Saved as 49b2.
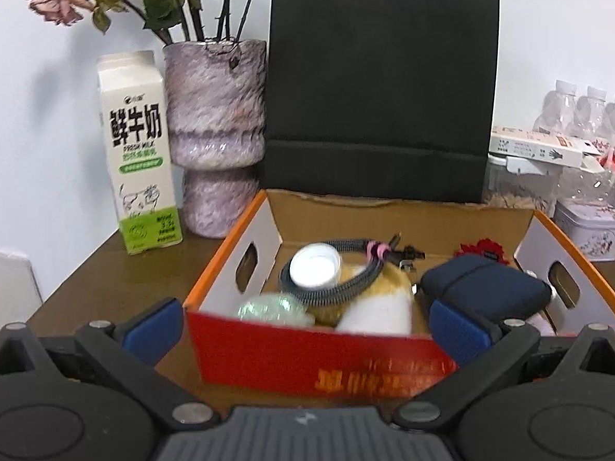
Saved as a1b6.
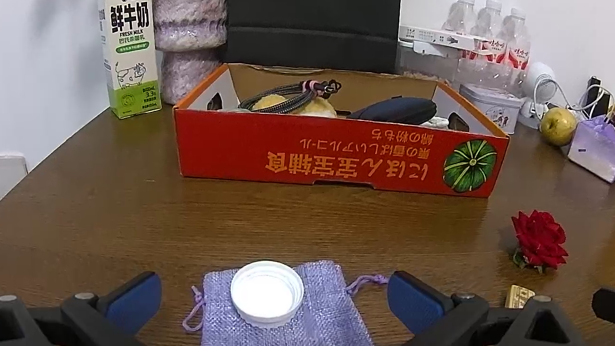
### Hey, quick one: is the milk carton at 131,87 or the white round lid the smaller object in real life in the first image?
The white round lid.

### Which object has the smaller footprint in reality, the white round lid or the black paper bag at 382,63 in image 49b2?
The white round lid.

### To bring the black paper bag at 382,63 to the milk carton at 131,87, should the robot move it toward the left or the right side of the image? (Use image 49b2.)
Left.

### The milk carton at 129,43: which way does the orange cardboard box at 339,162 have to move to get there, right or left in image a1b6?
Left.

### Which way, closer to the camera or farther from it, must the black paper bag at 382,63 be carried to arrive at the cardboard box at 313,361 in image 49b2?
Closer.

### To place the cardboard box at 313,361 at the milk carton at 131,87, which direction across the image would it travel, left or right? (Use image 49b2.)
Left.

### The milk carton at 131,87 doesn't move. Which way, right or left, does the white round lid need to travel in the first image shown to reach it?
Left.

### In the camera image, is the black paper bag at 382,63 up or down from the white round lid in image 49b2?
Up.

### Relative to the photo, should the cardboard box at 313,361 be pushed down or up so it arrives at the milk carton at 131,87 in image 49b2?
Up.

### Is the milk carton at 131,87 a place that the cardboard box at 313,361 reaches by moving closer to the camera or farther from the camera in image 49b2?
Farther.

